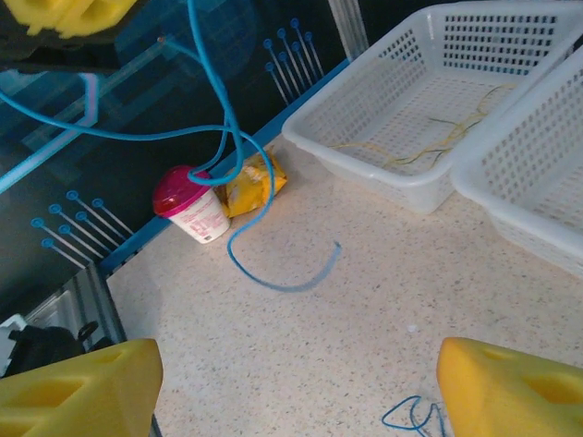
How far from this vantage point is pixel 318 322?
0.421 m

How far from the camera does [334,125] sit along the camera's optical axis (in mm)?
569

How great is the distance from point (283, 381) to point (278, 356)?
0.097ft

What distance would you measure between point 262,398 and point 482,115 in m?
0.476

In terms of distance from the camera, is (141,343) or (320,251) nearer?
(141,343)

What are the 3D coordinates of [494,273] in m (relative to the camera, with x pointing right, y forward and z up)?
(0.212, 0.374, -0.058)

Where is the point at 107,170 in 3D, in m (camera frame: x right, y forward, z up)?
(-0.330, 0.648, 0.086)

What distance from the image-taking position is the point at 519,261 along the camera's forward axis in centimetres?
37.1

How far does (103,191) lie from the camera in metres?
0.660

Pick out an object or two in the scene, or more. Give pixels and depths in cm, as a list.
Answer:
- yellow packet (250, 182): 58.0 cm
- pink-lidded cup (191, 205): 52.8 cm

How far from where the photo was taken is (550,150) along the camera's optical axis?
1.303ft

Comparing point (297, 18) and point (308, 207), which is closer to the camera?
point (308, 207)

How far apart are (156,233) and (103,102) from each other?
24.8 centimetres

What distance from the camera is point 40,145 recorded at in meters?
0.578

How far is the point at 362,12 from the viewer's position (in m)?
0.762

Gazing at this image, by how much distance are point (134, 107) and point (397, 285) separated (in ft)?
1.723

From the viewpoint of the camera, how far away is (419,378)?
1.113 feet

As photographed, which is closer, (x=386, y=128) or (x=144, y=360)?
(x=144, y=360)
